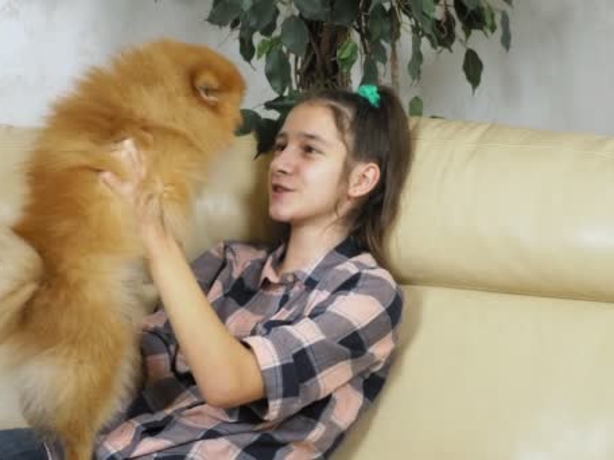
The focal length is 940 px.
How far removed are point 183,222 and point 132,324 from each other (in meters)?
0.17

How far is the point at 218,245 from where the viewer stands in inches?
68.6

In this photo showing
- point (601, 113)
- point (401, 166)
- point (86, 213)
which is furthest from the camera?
point (601, 113)

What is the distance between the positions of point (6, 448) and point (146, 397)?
0.24 metres

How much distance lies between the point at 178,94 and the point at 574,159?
2.14 feet

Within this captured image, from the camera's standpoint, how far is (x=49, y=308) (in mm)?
1296

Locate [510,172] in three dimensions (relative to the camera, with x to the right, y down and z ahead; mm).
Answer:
(342, -96, 1581)

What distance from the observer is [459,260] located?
5.27ft

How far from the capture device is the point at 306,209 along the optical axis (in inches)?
62.6

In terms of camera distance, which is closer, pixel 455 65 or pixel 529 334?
pixel 529 334

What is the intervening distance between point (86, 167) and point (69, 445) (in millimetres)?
401

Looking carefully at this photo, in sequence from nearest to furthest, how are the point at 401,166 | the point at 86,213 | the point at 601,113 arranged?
1. the point at 86,213
2. the point at 401,166
3. the point at 601,113

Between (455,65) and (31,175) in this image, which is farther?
(455,65)

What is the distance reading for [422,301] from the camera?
166 cm

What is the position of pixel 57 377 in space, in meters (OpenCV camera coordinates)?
(-0.34, 0.20, 1.29)

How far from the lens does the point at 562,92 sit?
253 cm

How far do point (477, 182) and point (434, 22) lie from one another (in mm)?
770

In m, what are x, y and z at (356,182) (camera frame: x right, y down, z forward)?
(0.09, -0.08, 1.63)

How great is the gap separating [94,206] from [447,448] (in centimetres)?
69

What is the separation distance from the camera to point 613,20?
8.00 feet

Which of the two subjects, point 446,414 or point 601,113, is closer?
point 446,414

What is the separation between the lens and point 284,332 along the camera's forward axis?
136cm

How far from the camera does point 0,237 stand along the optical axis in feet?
4.33
